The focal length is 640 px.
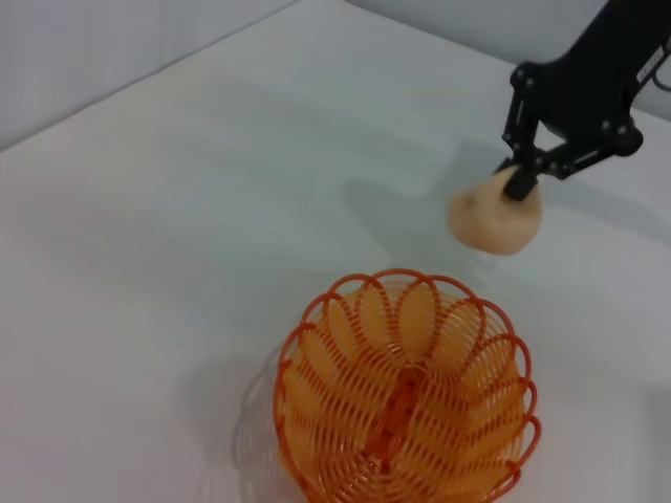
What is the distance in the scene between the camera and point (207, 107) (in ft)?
1.94

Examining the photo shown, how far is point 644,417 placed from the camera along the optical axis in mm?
417

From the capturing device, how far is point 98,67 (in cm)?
54.0

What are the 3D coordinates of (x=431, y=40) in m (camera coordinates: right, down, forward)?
(0.136, -0.284, 0.853)

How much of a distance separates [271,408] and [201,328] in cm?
6.9

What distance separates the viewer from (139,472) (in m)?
0.31

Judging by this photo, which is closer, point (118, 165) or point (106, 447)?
point (106, 447)

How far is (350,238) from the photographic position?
0.49 m

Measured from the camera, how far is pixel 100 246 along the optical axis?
42.3 centimetres

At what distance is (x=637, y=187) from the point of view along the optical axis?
66.3cm

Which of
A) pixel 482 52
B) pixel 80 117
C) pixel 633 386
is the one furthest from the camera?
pixel 482 52

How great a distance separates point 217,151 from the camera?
540 mm

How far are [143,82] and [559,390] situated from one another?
0.45m

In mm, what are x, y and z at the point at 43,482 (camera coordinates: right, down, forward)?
(-132, 106, 299)

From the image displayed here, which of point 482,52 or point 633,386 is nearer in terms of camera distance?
point 633,386

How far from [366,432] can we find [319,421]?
2.6 cm

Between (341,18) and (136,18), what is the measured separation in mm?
351
